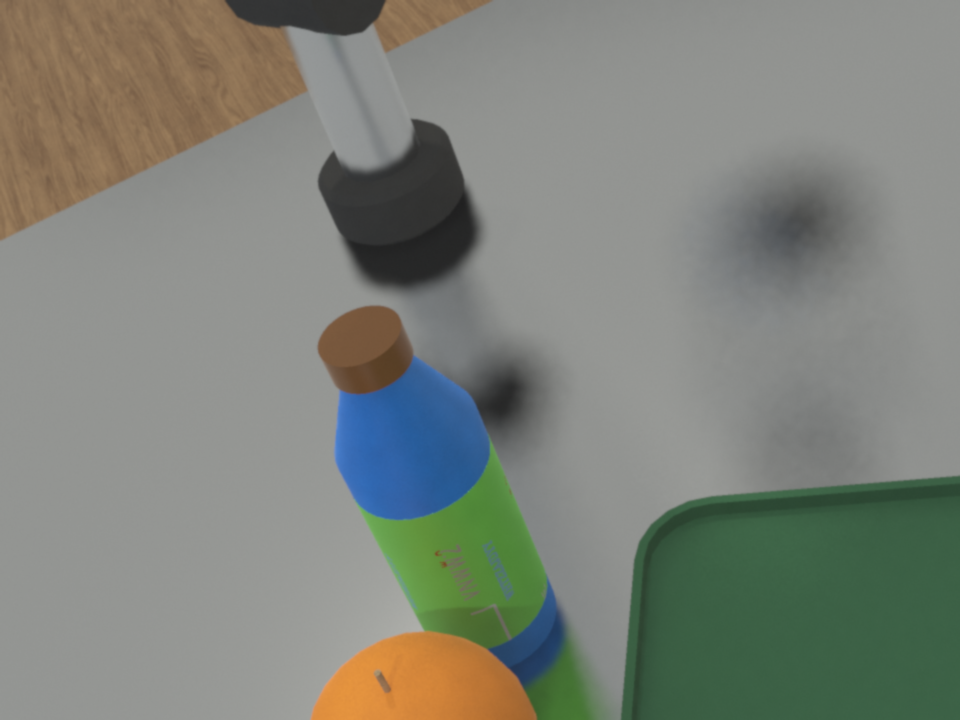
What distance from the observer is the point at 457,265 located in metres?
0.77

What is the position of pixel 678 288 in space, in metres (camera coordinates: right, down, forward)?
(0.097, -0.035, 0.699)

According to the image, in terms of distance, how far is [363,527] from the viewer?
0.64 metres

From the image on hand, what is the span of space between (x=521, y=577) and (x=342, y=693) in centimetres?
9.2

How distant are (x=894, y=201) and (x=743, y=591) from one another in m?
0.24

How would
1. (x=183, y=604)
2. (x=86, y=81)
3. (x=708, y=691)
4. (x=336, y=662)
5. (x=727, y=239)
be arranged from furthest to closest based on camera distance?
(x=86, y=81), (x=727, y=239), (x=183, y=604), (x=336, y=662), (x=708, y=691)

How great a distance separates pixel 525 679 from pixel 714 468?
12.4 centimetres

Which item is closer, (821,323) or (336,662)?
(336,662)

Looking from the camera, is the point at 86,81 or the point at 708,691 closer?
the point at 708,691

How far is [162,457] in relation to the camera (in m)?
0.72

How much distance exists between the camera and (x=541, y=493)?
62.8 centimetres

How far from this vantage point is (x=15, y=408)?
0.79 meters

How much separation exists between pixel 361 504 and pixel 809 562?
177 mm

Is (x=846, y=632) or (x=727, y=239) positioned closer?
(x=846, y=632)

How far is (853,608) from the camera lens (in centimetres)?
53.5

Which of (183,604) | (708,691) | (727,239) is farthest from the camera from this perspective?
(727,239)

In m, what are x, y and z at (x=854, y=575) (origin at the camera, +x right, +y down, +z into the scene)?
(0.142, 0.082, 0.545)

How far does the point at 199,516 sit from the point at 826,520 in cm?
29.3

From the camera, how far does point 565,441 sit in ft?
2.12

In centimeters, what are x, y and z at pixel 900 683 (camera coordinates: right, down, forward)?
(14.9, 11.4, 50.7)

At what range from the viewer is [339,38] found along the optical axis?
727 mm

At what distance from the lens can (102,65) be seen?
3141 mm

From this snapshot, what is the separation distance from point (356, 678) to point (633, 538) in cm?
15.4
